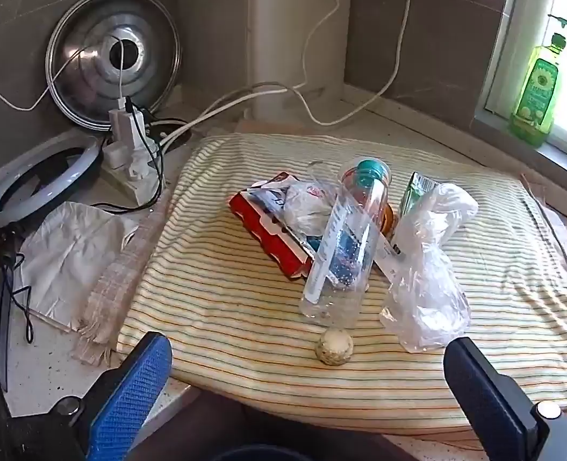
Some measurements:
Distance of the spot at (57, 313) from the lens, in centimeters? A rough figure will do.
31 cm
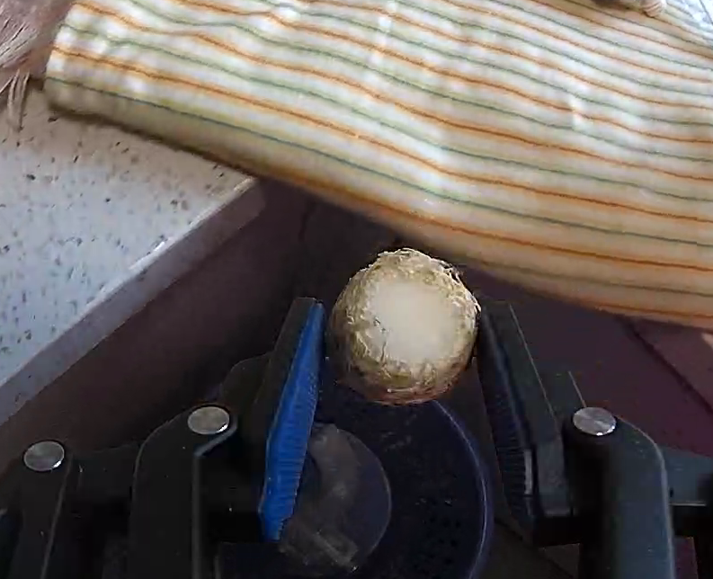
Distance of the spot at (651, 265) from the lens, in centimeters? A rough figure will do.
18 cm
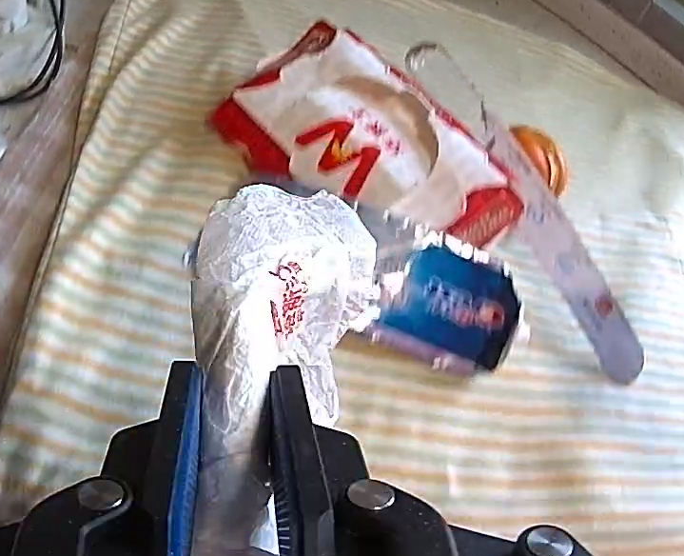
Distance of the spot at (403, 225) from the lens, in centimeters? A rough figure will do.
27 cm
